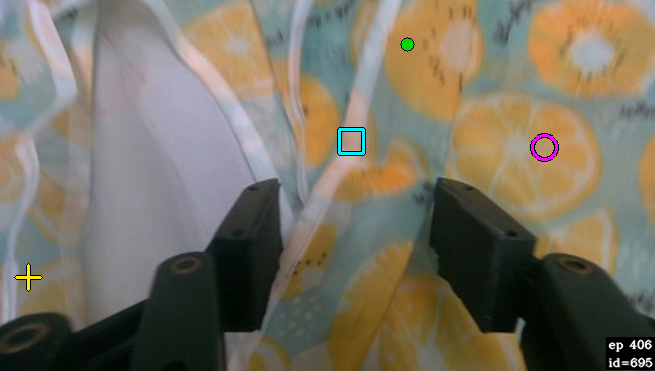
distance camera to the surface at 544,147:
121 millimeters
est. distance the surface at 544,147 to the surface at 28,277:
190 millimeters
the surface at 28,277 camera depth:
118 millimeters
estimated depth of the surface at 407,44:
115 millimeters
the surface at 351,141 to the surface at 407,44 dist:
40 millimeters
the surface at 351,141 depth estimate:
109 millimeters
